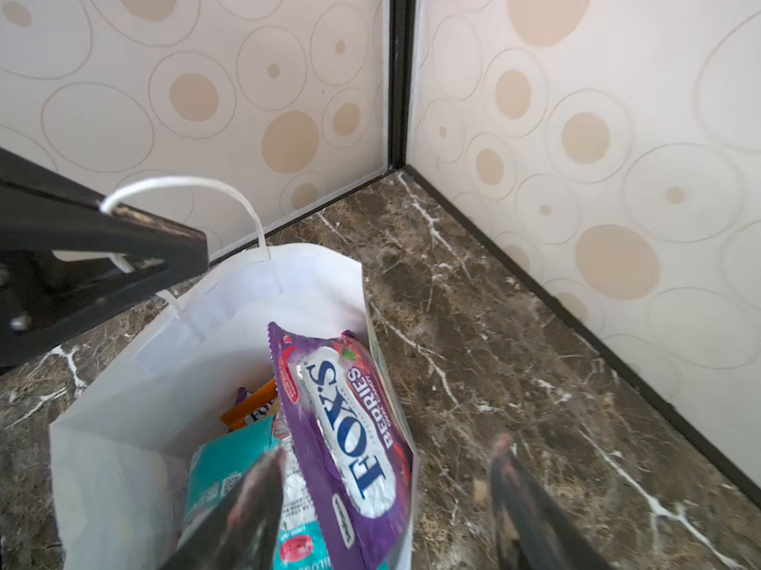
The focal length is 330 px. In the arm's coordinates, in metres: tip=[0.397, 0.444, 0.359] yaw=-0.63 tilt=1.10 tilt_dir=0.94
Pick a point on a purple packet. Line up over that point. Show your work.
Purple packet: pixel (347, 446)
Spot straight below the gripper: (383, 503)
Offset right in the picture ~ -0.021 m
Offset up in the picture ~ 0.025 m
Picture right, in the arm's axes = (cos(yaw), sin(yaw)) = (cos(-0.63), sin(-0.63)) = (0.808, -0.589)
Picture up, in the arm's axes = (-sin(yaw), cos(yaw)) = (0.589, 0.808)
Move = offset right * picture right + offset up * picture up = -0.021 * (0.808, -0.589) + 0.025 * (0.589, 0.808) = (-0.002, 0.033) m
Target = tip + move = (0.397, 0.444) + (-0.002, 0.033) = (0.395, 0.477) m
Distance to move = sqrt((-0.002)**2 + 0.033**2) = 0.033 m
Lined up before the move (within 0.02 m)? 0.033 >= 0.02, so no
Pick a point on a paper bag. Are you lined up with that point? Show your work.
Paper bag: pixel (114, 446)
Spot straight below the gripper: (383, 503)
Offset right in the picture ~ -0.165 m
Offset up in the picture ~ 0.026 m
Picture right, in the arm's axes = (cos(yaw), sin(yaw)) = (cos(-0.63), sin(-0.63)) = (0.808, -0.589)
Picture up, in the arm's axes = (-sin(yaw), cos(yaw)) = (0.589, 0.808)
Move = offset right * picture right + offset up * picture up = -0.165 * (0.808, -0.589) + 0.026 * (0.589, 0.808) = (-0.118, 0.118) m
Target = tip + move = (0.397, 0.444) + (-0.118, 0.118) = (0.279, 0.562) m
Distance to move = sqrt((-0.118)**2 + 0.118**2) = 0.167 m
Lined up (within 0.02 m)? 0.167 >= 0.02, so no
